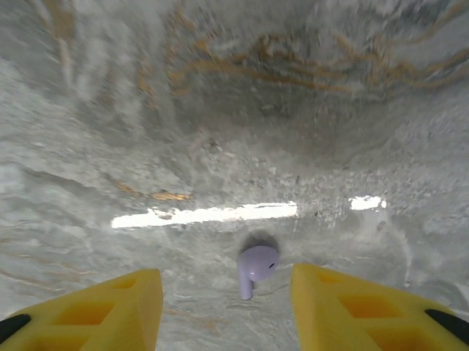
the lilac earbud forward separation from the jaw tips along the approach axis: 0.030 metres
the lilac earbud side relative to gripper (left/right): right
